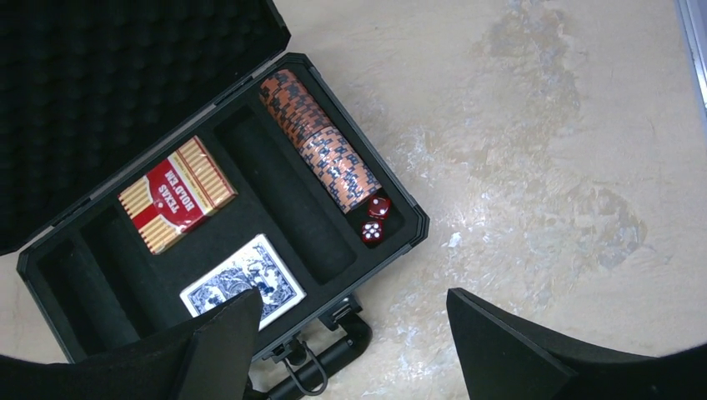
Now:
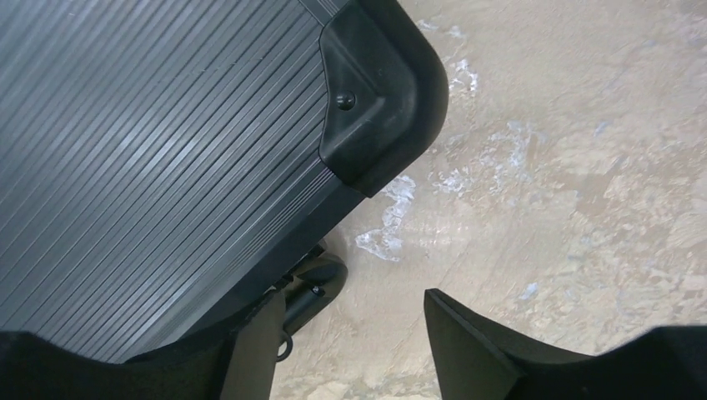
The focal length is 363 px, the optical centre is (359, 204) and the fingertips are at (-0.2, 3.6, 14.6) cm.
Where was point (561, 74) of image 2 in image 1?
[433, 96]
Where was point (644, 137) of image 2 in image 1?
[499, 123]
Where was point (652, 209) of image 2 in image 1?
[525, 169]
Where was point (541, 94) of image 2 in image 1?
[424, 108]
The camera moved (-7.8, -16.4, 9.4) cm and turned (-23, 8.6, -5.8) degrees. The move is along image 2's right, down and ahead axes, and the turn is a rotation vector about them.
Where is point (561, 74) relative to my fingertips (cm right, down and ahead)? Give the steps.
Same point in image 1: (433, 96)
Lens distortion: small
Corrected for the turn = (433, 96) rotated by (23, -8.6, 5.8) degrees = (409, -82)
Parallax in y = -82 - 74 = -156 px
Pixels from centre = -82 - 204 = -286 px
Depth = (focal length * move down - pixels from centre * move ahead) / parallax = (363 * (-16.4) - (-286) * 9.4) / (-156) = (-5953.2 - (-2688.4)) / (-156) = -3264.8 / (-156) = 20.9 cm
Right of the camera = (x - centre x) * depth / focal length = (561 - 359) * 20.9 / 363 = 11.6 cm
Down from the camera = (y - centre y) * depth / focal length = (74 - 204) * 20.9 / 363 = -7.5 cm
Offset = (right, down, depth) - fingertips = (11.6, -7.5, 20.9) - (-0.2, 3.6, 14.6) = (11.8, -11.1, 6.3) cm
Would closing now pinch that exact spot? no
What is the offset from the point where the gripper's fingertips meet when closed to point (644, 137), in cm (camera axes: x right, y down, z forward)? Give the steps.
Same point in image 1: (499, 123)
Lens distortion: small
Corrected for the turn = (499, 123) rotated by (23, -8.6, 5.8) degrees = (474, -31)
Parallax in x = 474 - 644 = -170 px
Pixels from centre = 474 - 359 = 115 px
Depth = (focal length * move right - pixels from centre * move ahead) / parallax = (363 * (-7.8) - 115 * 9.4) / (-170) = (-2831.4 - 1081) / (-170) = -3912.4 / (-170) = 23.0 cm
Right of the camera: about 18.3 cm
Down from the camera: about -4.3 cm
Offset = (right, down, depth) - fingertips = (18.3, -4.3, 23.0) - (-0.2, 3.6, 14.6) = (18.5, -7.9, 8.4) cm
Would closing now pinch that exact spot? no
